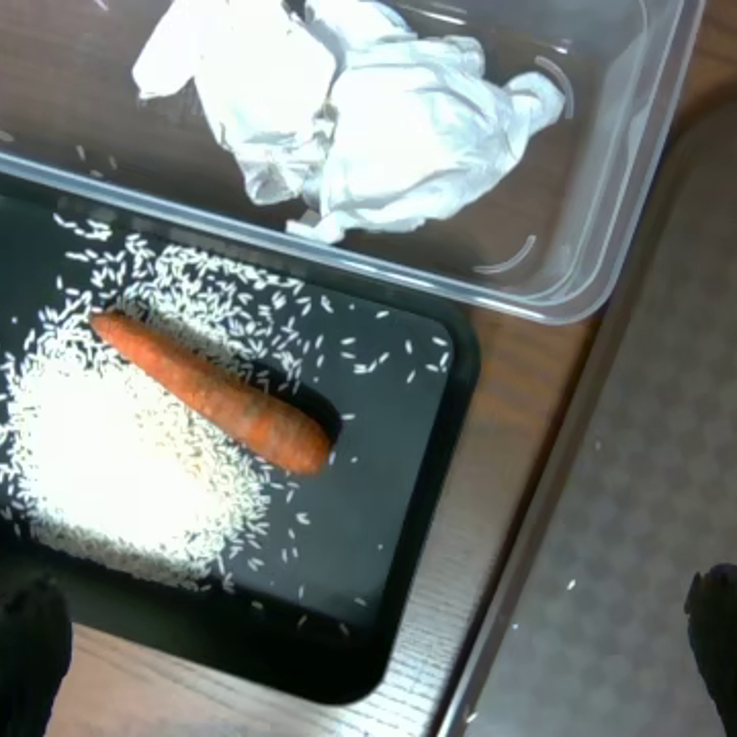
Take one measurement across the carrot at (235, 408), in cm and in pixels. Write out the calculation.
Real size ≈ 12.9 cm
Edge pixels: (93, 327), (326, 460)
Apparent size = √((326 − 93)² + (460 − 327)²) = 268 px
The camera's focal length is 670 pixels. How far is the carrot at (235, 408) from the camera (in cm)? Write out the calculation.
Depth = focal length × real size ÷ apparent size = 670 × 12.9 ÷ 268 = 32.2 cm
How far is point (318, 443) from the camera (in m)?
0.306
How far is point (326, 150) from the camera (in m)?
0.283
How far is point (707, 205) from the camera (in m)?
0.299
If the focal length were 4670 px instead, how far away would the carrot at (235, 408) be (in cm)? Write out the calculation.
Depth = focal length × real size ÷ apparent size = 4670 × 12.9 ÷ 268 = 224.8 cm
